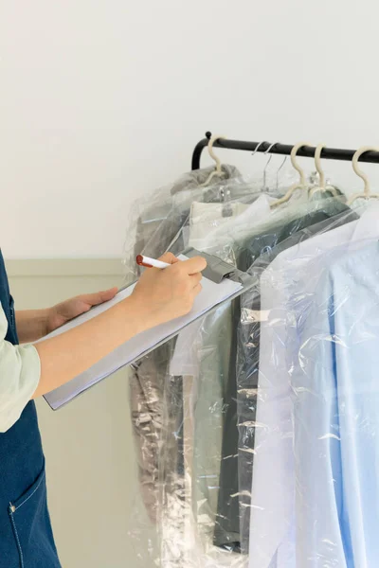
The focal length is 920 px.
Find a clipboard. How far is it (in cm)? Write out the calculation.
Position in the image: (152, 339)
Edges: (44, 396), (237, 269)
Span in pixels = √((237 - 44)² + (396 - 269)²) = 231 px
True span ≈ 30.9 cm
Distance = focal length × true span / span in pixels = 920 × 30.9 / 231 = 123.1 cm
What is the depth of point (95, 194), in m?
1.922
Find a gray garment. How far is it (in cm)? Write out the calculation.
Position in the image: (158, 362)
Edges: (153, 521), (181, 177)
Span in pixels = √((181 - 153)² + (521 - 177)²) = 345 px
True span ≈ 58.8 cm
Distance = focal length × true span / span in pixels = 920 × 58.8 / 345 = 156.8 cm
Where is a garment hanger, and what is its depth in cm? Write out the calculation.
Position in the image: (300, 172)
Edges: (284, 203), (304, 142)
Span in pixels = √((304 - 284)² + (203 - 142)²) = 64 px
True span ≈ 10.1 cm
Distance = focal length × true span / span in pixels = 920 × 10.1 / 64 = 145.2 cm
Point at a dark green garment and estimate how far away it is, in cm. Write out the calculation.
Position in the image: (247, 379)
Edges: (216, 543), (327, 200)
Span in pixels = √((327 - 216)² + (543 - 200)²) = 361 px
True span ≈ 52.0 cm
Distance = focal length × true span / span in pixels = 920 × 52.0 / 361 = 132.5 cm
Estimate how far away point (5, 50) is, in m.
1.838
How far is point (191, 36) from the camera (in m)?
1.845
